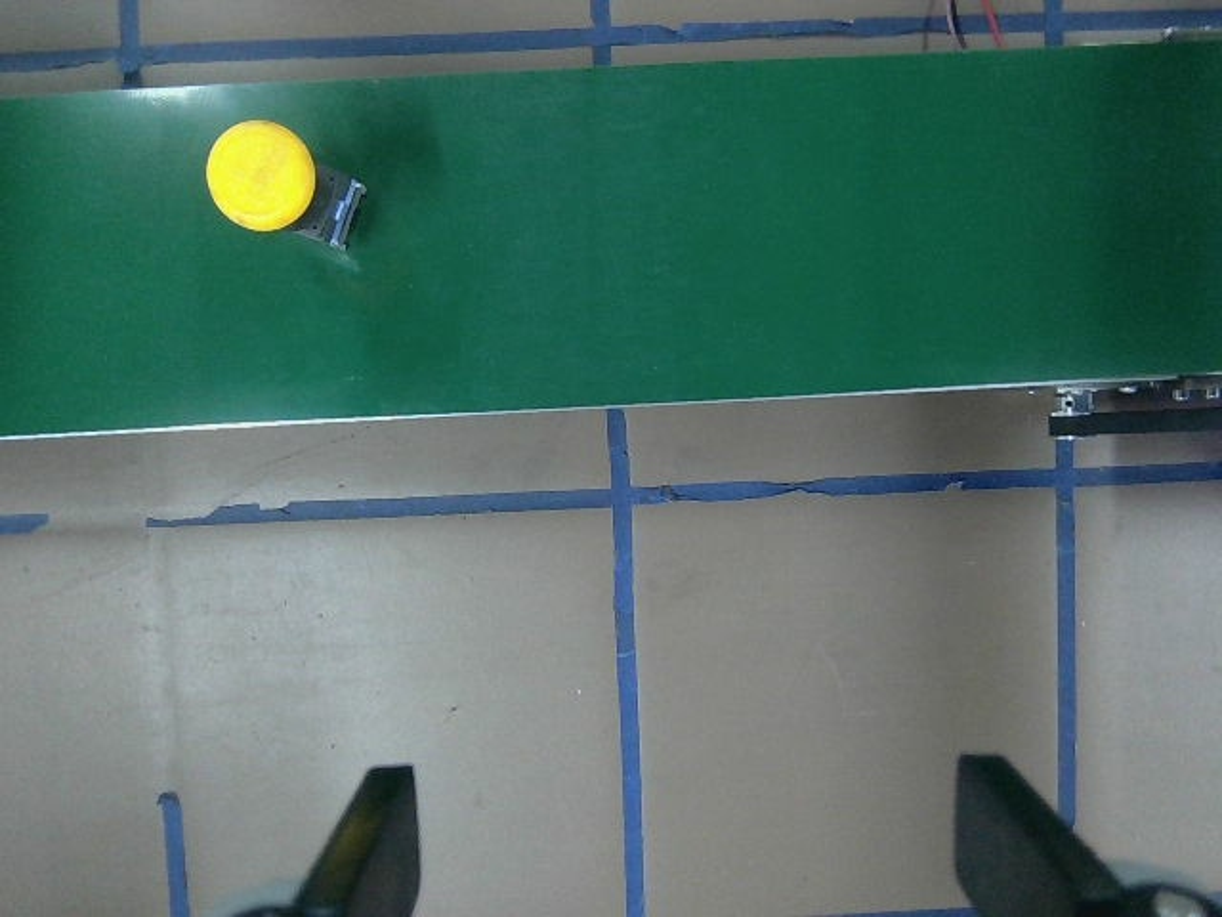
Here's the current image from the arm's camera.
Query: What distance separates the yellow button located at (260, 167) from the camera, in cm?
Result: About 35.6 cm
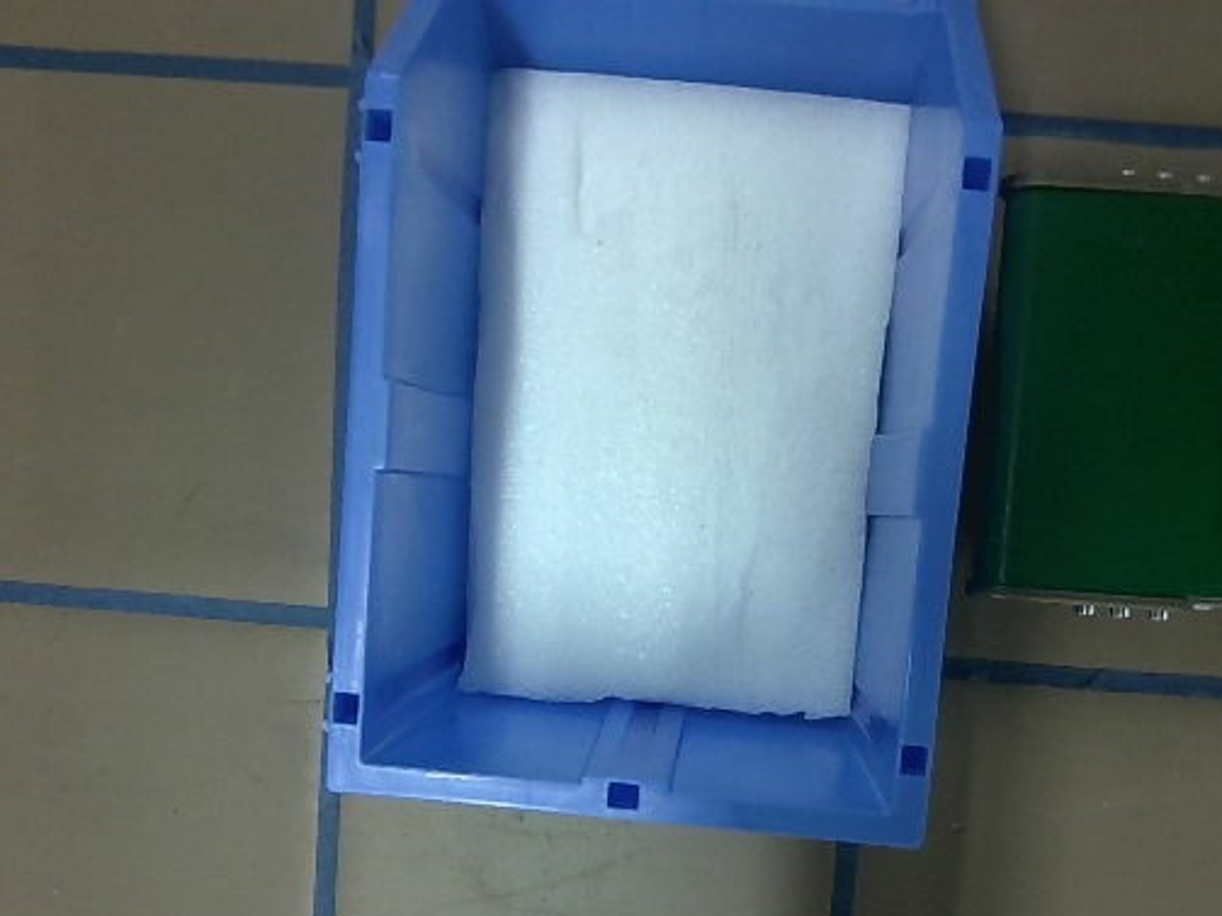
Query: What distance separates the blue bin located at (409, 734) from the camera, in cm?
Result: About 41.5 cm
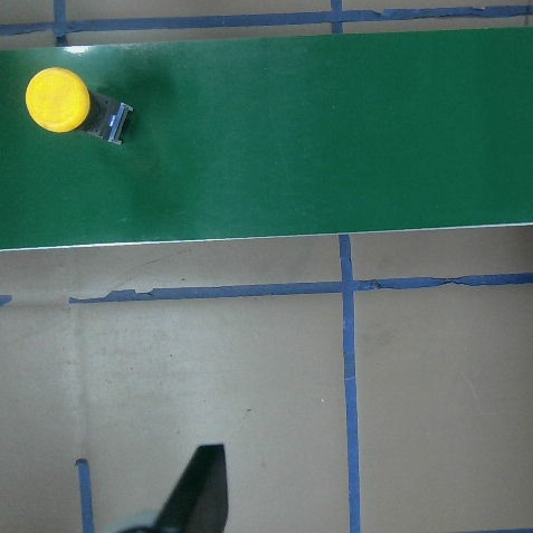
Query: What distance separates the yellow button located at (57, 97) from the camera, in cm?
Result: About 33.9 cm
